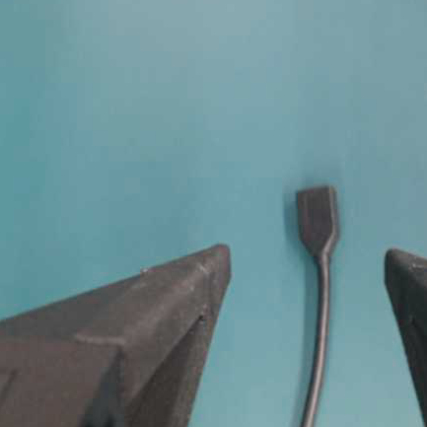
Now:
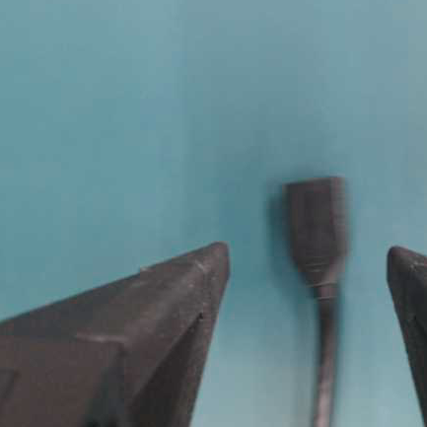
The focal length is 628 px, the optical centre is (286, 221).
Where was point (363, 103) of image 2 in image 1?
[354, 132]
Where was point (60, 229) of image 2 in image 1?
[147, 214]
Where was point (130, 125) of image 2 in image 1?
[199, 146]
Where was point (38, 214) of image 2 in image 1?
[133, 204]
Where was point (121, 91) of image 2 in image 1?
[194, 125]
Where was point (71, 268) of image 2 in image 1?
[153, 240]
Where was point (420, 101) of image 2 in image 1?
[391, 131]
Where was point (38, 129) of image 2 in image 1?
[137, 149]
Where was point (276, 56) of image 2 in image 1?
[297, 103]
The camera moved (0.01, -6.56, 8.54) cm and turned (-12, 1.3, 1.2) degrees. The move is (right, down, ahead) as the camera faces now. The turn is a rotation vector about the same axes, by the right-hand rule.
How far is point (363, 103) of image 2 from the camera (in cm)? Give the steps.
In image 1: (354, 132)
Lens distortion: small
Corrected for the turn = (354, 132) rotated by (12, -1.3, -1.2) degrees = (339, -9)
Parallax in y = -9 - 103 = -112 px
Pixels from centre = -9 - 221 = -230 px
Depth = (focal length * move down - pixels from centre * move ahead) / parallax = (628 * (-6.56) - (-230) * 8.54) / (-112) = (-4119.68 - (-1964.2)) / (-112) = -2155.48 / (-112) = 19.2 cm
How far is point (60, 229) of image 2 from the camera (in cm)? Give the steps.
In image 1: (147, 214)
Lens distortion: small
Corrected for the turn = (147, 214) rotated by (12, -1.3, -1.2) degrees = (127, 83)
Parallax in y = 83 - 229 = -146 px
Pixels from centre = 83 - 221 = -138 px
Depth = (focal length * move down - pixels from centre * move ahead) / parallax = (628 * (-6.56) - (-138) * 8.54) / (-146) = (-4119.68 - (-1178.52)) / (-146) = -2941.16 / (-146) = 20.1 cm
